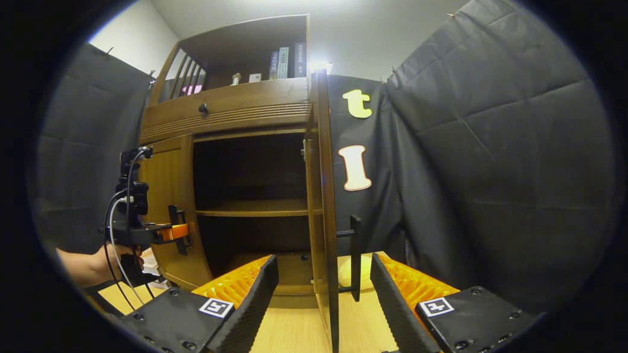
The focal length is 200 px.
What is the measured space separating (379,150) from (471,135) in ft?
2.193

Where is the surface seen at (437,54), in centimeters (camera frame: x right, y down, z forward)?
(62.0, -71.9, 66.0)

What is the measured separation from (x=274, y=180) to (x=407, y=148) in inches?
29.68

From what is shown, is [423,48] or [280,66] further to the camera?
[423,48]

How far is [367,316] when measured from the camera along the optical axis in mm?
398

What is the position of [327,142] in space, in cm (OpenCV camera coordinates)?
(1.2, -3.5, 17.2)

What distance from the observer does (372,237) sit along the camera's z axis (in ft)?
3.766

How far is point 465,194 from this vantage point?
0.610m

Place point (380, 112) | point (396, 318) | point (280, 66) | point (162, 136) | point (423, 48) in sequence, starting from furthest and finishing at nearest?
point (380, 112) → point (423, 48) → point (280, 66) → point (162, 136) → point (396, 318)

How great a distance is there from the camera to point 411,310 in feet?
0.201

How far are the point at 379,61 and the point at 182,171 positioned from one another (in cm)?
177.1

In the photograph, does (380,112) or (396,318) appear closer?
(396,318)

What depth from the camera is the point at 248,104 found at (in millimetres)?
445

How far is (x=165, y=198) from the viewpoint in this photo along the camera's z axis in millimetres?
413

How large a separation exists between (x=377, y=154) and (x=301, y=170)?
0.609 meters

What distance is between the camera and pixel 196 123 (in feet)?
1.441

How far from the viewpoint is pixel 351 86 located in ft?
4.423

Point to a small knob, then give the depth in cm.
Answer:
[203,109], 42.9 cm

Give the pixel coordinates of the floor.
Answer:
[298,341]
